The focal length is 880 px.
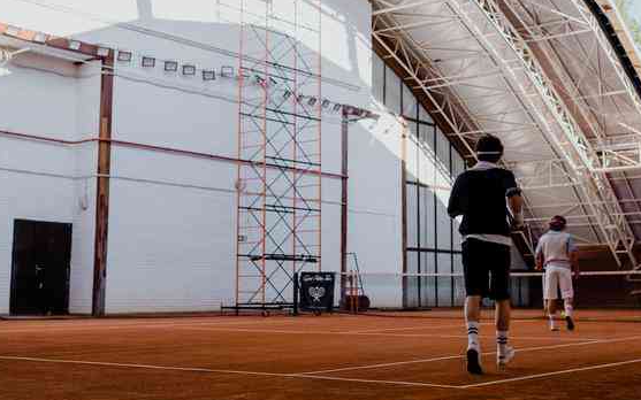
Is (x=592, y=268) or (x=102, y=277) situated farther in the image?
(x=592, y=268)

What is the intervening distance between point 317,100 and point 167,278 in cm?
685

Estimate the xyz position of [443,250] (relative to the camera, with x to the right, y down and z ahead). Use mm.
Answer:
(4193, 1703, 29701)

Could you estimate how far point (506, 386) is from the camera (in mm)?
4806

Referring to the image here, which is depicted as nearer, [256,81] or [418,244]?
[256,81]

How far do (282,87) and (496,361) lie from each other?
17.5 metres

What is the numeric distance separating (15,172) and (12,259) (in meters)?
1.81

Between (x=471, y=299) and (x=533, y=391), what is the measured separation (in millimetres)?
1473

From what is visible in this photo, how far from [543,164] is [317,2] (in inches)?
380

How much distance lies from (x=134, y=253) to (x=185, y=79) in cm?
442

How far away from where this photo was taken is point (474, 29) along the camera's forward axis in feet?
77.6

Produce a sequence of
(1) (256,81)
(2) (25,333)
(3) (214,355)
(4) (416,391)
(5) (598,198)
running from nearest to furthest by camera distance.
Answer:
(4) (416,391) < (3) (214,355) < (2) (25,333) < (1) (256,81) < (5) (598,198)

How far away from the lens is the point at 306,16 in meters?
24.4

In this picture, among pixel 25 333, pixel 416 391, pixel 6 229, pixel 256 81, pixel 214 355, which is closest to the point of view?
pixel 416 391

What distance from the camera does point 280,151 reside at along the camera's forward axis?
23130 mm

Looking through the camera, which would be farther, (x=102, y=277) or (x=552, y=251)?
(x=102, y=277)

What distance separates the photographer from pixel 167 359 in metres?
6.97

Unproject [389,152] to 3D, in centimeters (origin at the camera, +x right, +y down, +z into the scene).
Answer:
(215, -149, 2716)

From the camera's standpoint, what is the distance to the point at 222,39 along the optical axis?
22.3m

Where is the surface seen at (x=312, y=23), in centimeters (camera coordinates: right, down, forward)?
(-23, -498, 2457)

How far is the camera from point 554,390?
4.63m

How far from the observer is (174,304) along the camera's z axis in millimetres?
20567

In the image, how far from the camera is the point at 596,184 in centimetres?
2761
